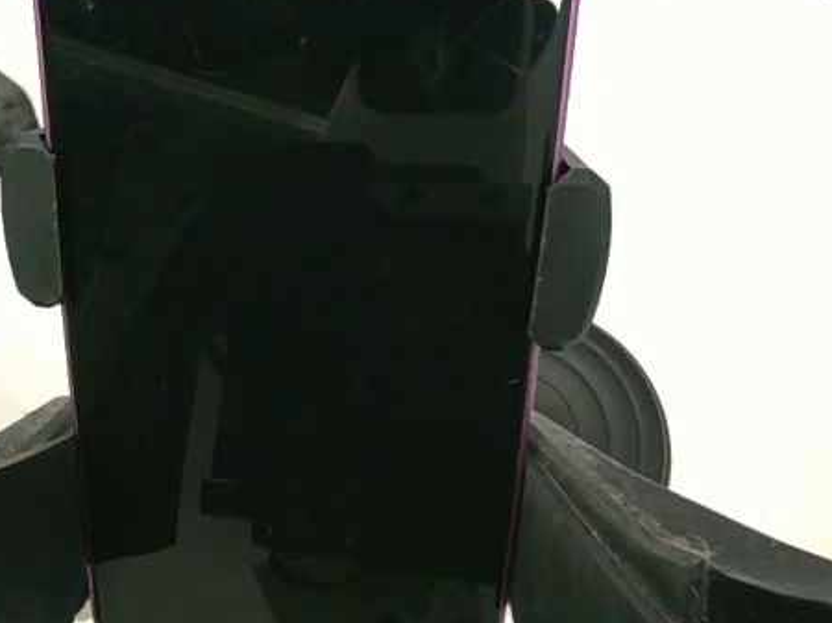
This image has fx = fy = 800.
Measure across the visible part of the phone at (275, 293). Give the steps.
True size ~ 6.6 cm
Edge pixels: (63, 293), (531, 293)
Size in pixels = 531 - 63 = 468 px
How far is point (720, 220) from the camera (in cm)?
30.3
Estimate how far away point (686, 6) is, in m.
0.335
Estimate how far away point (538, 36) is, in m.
0.099
